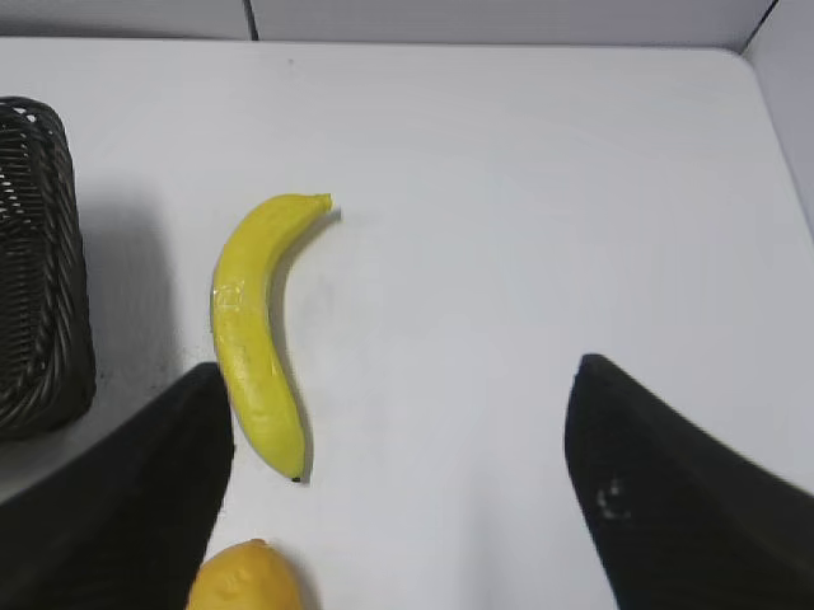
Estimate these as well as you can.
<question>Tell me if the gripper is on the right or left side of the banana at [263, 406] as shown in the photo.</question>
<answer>right</answer>
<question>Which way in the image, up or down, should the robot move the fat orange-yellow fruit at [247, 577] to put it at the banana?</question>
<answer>up</answer>
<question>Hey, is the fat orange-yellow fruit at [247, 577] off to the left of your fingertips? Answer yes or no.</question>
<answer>yes</answer>
